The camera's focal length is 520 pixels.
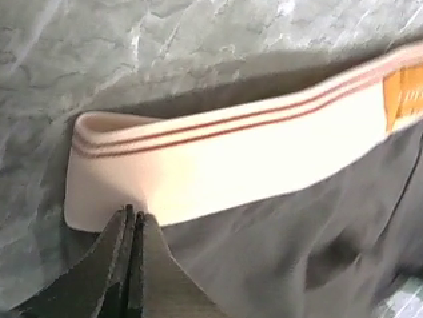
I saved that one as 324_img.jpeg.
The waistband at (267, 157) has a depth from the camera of 18 cm.
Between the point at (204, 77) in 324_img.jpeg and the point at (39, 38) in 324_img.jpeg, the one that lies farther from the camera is the point at (204, 77) in 324_img.jpeg.
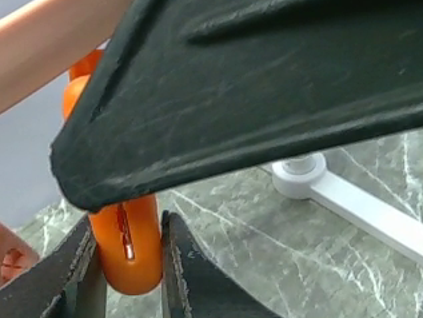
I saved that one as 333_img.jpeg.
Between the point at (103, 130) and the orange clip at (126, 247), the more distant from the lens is the orange clip at (126, 247).
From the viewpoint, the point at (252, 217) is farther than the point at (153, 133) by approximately 48 cm.
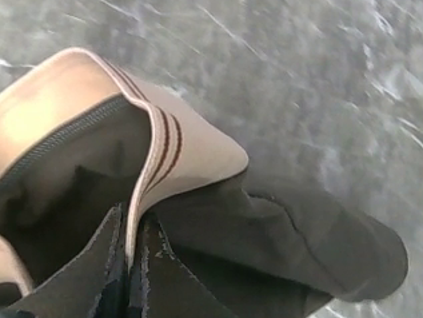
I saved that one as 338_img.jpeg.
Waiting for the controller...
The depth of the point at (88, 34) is 46 cm.
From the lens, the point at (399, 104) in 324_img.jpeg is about 23 cm away.
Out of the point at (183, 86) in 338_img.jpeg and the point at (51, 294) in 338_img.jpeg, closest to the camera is the point at (51, 294) in 338_img.jpeg.
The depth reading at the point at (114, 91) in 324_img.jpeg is 14 cm.
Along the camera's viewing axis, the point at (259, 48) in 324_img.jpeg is 17 cm out.
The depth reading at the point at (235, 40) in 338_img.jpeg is 42 cm.
